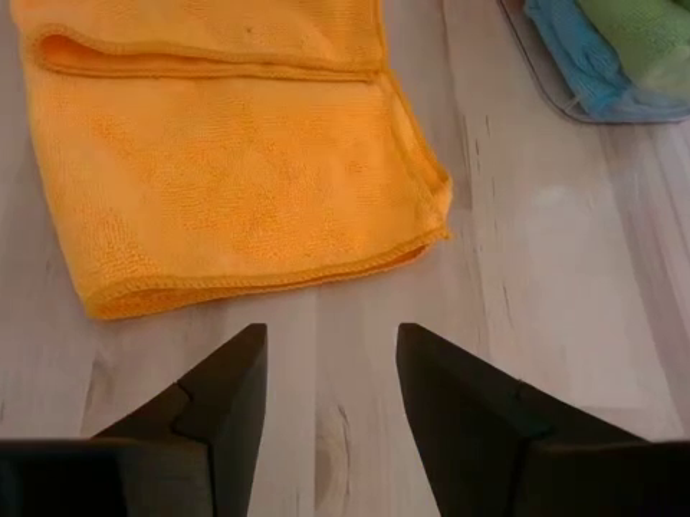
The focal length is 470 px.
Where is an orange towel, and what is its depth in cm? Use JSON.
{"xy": [246, 178], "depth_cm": 22.7}
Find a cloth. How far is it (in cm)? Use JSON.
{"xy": [613, 102], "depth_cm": 30.6}
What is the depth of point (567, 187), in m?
0.294
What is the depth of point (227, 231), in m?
0.212
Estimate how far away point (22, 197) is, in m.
0.197
